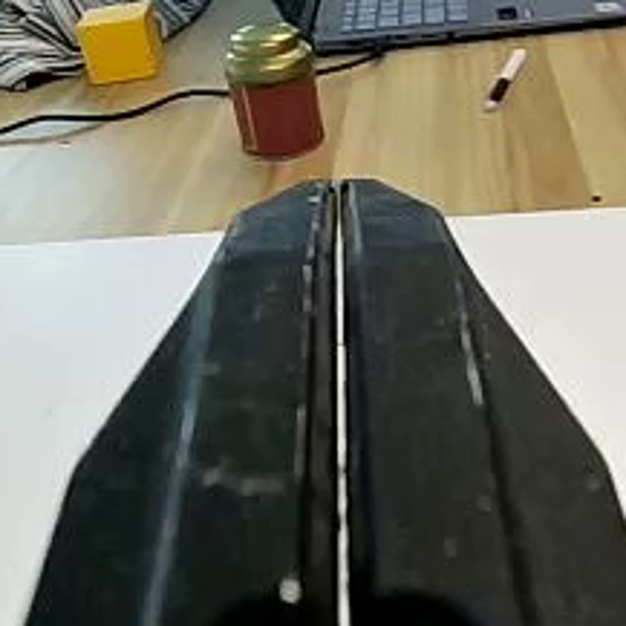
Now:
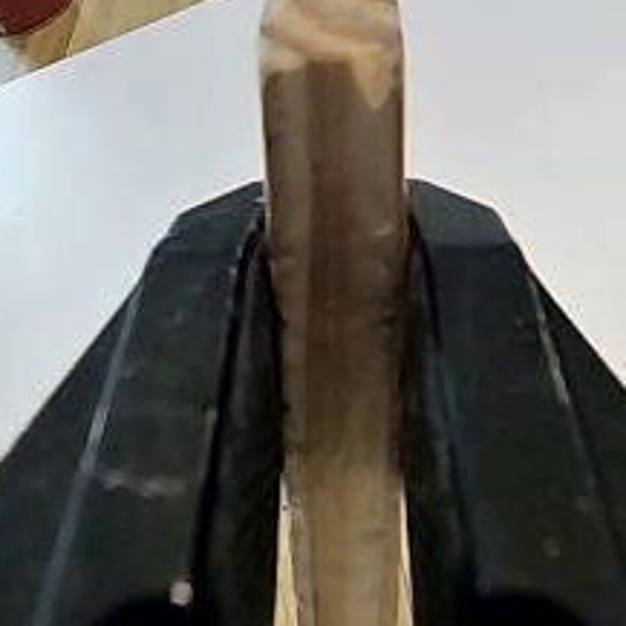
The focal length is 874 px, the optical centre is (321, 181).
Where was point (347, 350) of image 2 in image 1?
moved
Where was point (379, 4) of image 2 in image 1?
moved
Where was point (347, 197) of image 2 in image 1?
moved
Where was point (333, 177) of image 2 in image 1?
moved
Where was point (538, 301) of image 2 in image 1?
on the gripper
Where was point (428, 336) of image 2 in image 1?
on the gripper
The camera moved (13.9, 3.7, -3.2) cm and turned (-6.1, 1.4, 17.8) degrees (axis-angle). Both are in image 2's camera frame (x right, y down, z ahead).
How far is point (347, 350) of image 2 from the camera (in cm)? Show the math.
Match in image 1: it moved, so can't triangulate
Estimated depth ~ 7.9 cm
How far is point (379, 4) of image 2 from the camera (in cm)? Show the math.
Match in image 1: it moved, so can't triangulate
Estimated depth ~ 7.2 cm
